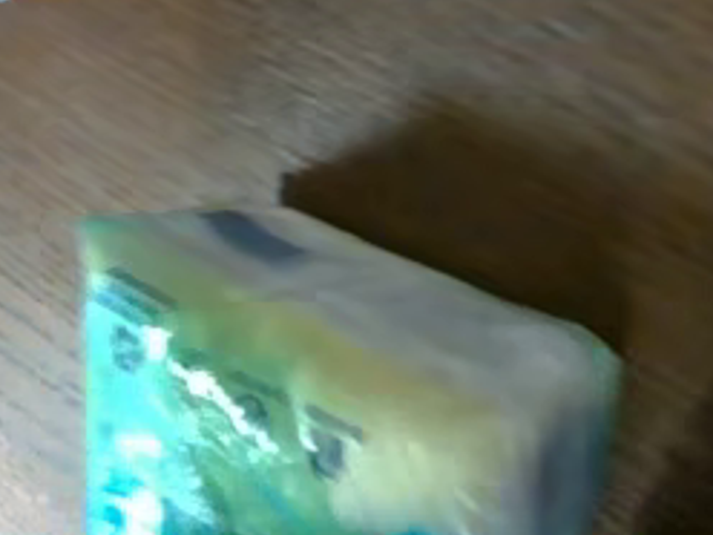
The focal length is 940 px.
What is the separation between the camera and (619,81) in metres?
0.082

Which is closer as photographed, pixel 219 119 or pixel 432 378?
pixel 432 378

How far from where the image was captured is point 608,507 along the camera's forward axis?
0.095 metres

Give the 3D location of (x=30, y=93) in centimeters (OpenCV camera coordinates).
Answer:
(-4.8, -2.6, 14.0)

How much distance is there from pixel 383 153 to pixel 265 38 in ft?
0.067

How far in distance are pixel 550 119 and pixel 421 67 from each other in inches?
0.61

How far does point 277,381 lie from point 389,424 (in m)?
0.011

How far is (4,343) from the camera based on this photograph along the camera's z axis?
164mm

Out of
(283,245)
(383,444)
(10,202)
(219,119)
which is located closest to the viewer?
(383,444)

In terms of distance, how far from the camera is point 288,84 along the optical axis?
4.22 inches

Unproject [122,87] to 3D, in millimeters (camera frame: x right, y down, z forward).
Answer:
(-31, -24, 126)

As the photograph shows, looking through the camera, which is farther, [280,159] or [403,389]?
[280,159]

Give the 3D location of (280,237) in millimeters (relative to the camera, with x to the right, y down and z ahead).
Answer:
(-8, -3, 98)

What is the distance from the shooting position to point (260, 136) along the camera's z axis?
0.368 feet

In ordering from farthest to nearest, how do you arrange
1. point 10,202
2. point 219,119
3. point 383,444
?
point 10,202 > point 219,119 > point 383,444

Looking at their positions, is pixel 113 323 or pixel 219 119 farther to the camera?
pixel 219 119

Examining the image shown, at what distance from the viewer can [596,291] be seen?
3.51 inches

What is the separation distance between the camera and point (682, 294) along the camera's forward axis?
8.4 cm

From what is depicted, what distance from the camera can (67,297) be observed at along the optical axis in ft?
0.485

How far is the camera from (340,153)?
0.344ft

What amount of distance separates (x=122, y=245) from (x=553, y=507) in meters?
0.046

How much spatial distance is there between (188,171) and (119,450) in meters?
0.042
